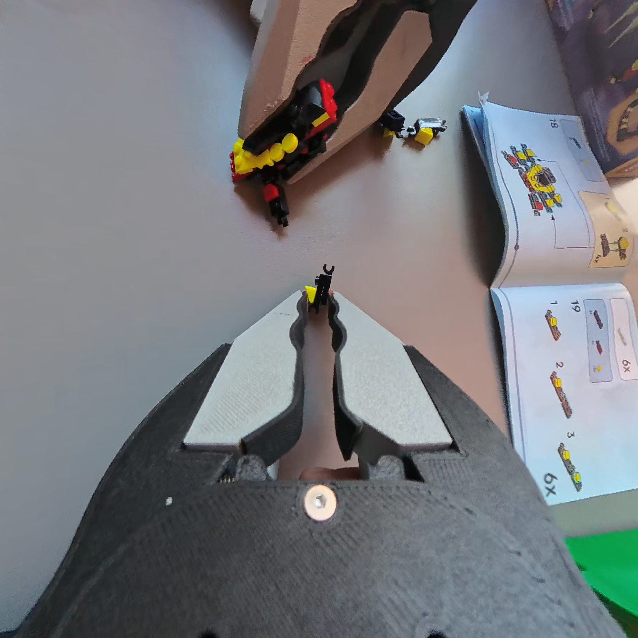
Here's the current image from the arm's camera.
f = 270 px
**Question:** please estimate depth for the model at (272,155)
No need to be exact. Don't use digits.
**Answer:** One hundred thirty millimetres

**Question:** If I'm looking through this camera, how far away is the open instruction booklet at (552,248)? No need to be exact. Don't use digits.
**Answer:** One hundred sixty-five millimetres

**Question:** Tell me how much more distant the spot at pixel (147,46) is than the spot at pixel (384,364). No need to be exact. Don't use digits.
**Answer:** Seventy millimetres

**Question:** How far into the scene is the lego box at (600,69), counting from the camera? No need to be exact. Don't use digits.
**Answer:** One hundred eighty-five millimetres

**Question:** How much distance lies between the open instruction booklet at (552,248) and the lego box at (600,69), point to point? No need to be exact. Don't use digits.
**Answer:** One hundred forty-one millimetres

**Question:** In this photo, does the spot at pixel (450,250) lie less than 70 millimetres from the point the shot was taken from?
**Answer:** Nope

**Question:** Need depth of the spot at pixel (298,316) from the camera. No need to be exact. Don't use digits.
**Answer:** One hundred eleven millimetres

